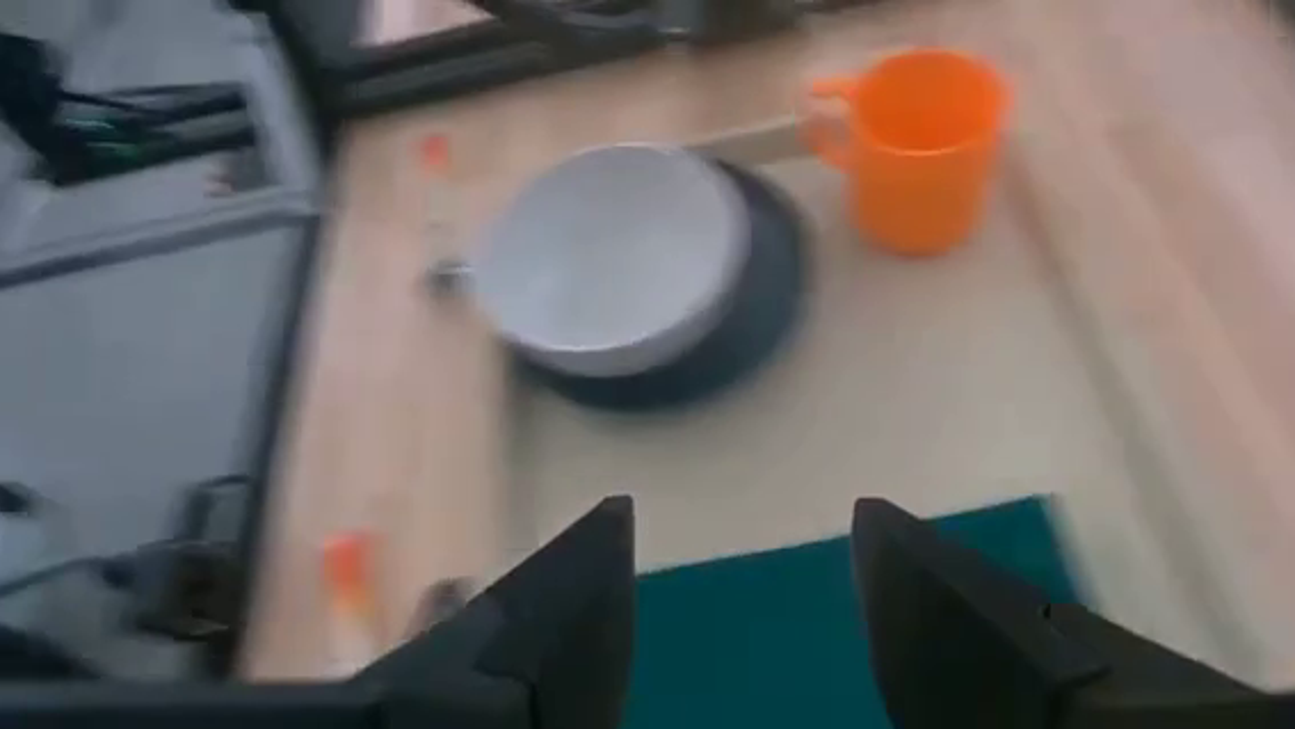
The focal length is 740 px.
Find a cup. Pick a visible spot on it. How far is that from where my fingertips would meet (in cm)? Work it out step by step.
Where the fingertips would meet: pixel (755, 532), depth ≈ 10.9 cm
Cup: pixel (921, 209), depth ≈ 42.6 cm
Ahead = object depth − fingertip depth = 42.6 − 10.9 = 31.7 cm
Right of the fingertips ≈ 12.8 cm
Down from the fingertips ≈ -13.3 cm
Total distance = √(ahead² + right² + down²) = √(31.7² + 12.8² + (-13.3)²) = 36.7 cm
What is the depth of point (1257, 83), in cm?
47.7
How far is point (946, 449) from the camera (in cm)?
39.3
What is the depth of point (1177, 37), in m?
0.508
